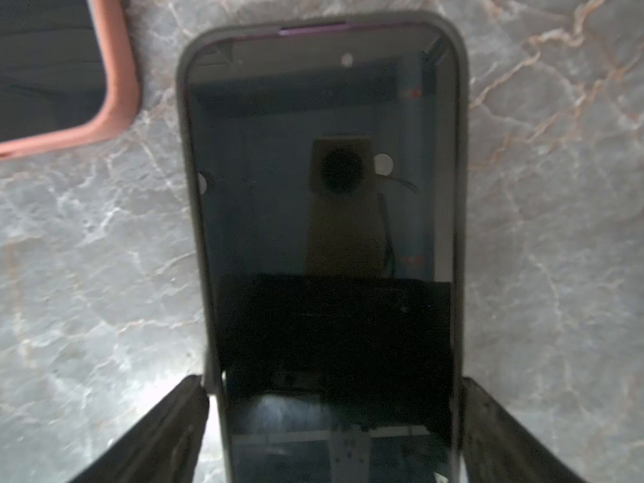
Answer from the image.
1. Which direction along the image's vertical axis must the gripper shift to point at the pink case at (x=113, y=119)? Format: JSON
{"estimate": "up"}
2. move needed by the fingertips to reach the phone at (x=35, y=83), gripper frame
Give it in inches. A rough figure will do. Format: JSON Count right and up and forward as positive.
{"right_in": -3, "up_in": 3, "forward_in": 1}
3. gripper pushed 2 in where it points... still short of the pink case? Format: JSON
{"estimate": false}
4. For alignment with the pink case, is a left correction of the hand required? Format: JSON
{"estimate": true}
